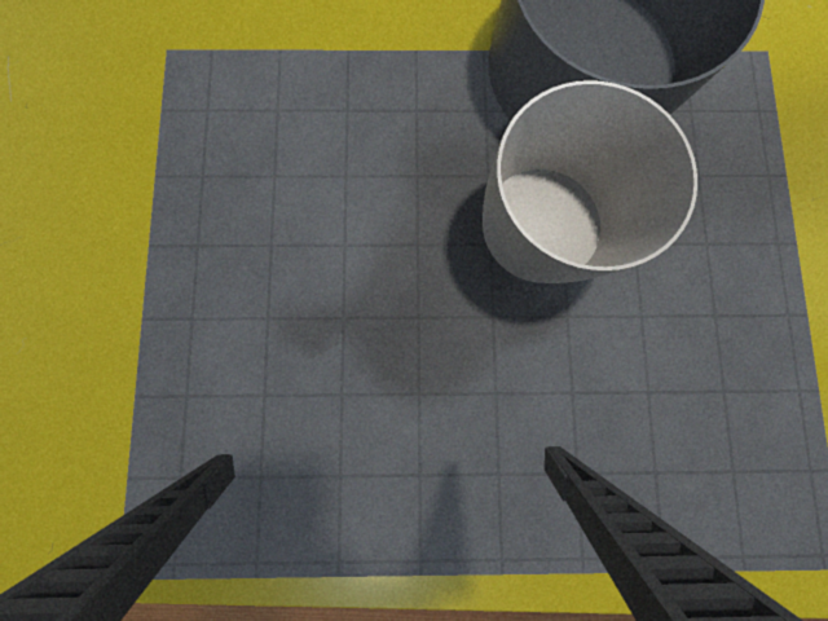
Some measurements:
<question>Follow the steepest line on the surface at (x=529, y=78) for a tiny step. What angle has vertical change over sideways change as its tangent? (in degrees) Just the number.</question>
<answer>90</answer>
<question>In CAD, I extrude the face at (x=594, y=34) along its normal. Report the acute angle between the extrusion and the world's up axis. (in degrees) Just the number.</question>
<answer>0</answer>
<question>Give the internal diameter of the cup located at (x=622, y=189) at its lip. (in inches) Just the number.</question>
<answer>3.3</answer>
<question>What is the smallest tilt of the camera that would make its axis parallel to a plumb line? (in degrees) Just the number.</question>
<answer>7</answer>
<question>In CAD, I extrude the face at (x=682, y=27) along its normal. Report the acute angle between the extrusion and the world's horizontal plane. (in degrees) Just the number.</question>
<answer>2</answer>
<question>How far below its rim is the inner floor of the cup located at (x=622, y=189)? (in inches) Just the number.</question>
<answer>2.3</answer>
